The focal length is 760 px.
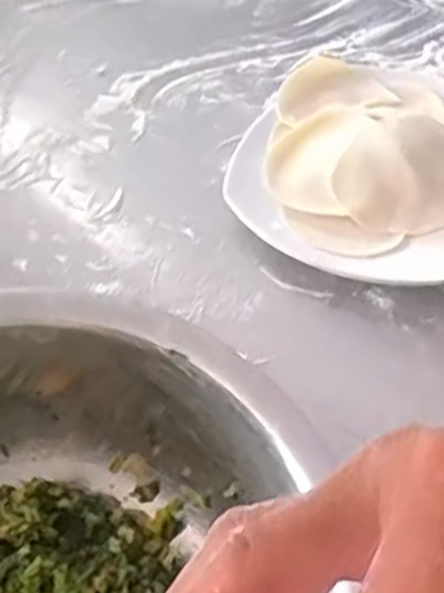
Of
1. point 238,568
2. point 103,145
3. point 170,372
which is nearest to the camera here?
point 238,568

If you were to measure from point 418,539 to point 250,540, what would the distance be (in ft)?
0.12

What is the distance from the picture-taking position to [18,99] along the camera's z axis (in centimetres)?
57.6

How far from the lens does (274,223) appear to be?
445mm

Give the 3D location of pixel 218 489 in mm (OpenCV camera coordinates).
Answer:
(-1, 82, 330)

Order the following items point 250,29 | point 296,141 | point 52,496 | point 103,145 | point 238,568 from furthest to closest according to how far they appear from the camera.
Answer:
point 250,29 > point 103,145 > point 296,141 > point 52,496 > point 238,568

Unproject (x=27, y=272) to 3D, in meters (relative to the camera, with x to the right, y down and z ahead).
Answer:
(-0.115, -0.015, 0.456)

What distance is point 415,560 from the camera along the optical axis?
0.481 ft

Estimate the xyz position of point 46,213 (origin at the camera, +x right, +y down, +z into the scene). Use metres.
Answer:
(-0.112, -0.053, 0.489)

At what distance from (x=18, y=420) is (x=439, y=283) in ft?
0.74

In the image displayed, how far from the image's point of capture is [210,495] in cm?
33.3

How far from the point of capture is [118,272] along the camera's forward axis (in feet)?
1.48

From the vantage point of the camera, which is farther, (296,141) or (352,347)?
(296,141)

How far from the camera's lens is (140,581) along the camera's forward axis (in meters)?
0.32

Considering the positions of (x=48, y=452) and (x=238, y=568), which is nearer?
(x=238, y=568)

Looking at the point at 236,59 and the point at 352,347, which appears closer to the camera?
the point at 352,347

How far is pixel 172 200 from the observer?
483 mm

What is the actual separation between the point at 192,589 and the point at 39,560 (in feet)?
0.57

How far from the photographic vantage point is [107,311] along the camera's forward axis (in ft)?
1.07

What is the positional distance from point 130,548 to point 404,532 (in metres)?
0.20

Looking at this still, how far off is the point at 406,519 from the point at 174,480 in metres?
0.20

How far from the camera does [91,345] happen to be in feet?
1.07

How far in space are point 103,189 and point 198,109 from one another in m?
0.10
